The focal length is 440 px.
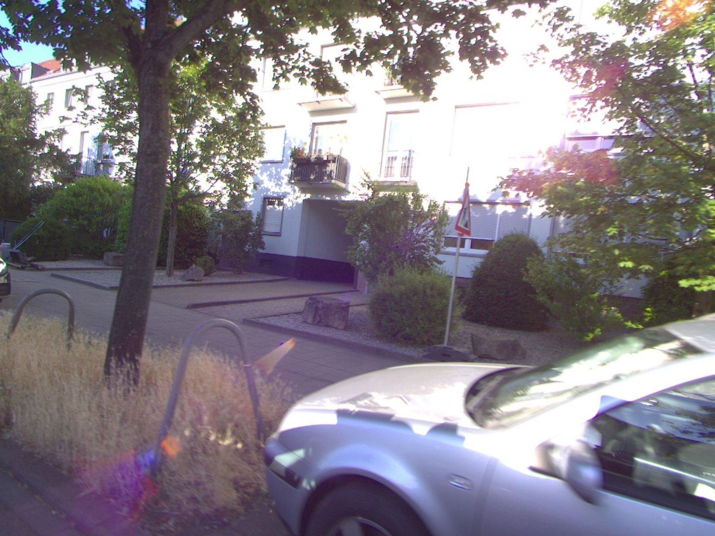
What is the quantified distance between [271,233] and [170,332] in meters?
11.7

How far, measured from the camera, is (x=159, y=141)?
3.95 metres

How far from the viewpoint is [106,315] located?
799 centimetres

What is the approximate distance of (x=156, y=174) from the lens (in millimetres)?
3941

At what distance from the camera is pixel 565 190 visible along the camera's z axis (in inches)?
252

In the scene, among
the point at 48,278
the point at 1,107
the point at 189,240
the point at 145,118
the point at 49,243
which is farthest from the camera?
the point at 1,107

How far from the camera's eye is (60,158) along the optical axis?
23314 millimetres

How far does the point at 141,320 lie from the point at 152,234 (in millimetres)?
735

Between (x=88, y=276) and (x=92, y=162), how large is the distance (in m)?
16.4

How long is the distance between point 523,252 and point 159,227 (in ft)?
29.7

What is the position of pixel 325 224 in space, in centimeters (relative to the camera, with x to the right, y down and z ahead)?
(-141, -181, 1942)

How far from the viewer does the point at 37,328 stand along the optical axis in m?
6.10

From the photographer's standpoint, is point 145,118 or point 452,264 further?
point 452,264

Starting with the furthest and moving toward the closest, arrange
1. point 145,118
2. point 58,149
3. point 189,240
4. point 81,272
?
point 58,149
point 189,240
point 81,272
point 145,118

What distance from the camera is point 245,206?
19.5 metres

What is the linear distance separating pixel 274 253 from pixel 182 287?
5.50m

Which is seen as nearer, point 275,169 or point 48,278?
point 48,278

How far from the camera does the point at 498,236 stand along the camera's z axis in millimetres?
13650

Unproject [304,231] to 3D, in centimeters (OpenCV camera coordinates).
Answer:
(-216, -143, 1814)

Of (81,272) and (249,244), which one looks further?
(249,244)

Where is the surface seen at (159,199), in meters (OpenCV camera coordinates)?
(-1.78, -0.59, 4.00)

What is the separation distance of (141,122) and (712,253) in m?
7.21

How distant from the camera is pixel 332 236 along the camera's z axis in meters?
20.0
